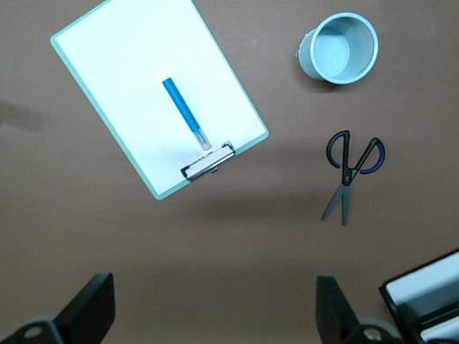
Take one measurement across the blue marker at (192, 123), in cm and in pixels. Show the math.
Real size ≈ 12.8 cm
Opposite edges: (166, 80), (208, 149)
Apparent size = √((208 - 166)² + (149 - 80)²) = 81 px
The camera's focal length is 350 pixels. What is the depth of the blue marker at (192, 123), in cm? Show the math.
Distance from the camera = focal length · real size / apparent size = 350 · 12.8 / 81 = 55.3 cm
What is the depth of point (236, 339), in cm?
64.1
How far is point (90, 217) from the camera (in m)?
0.594
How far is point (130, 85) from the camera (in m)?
0.550
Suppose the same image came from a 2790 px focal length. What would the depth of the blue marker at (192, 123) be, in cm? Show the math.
Distance from the camera = focal length · real size / apparent size = 2790 · 12.8 / 81 = 440.9 cm
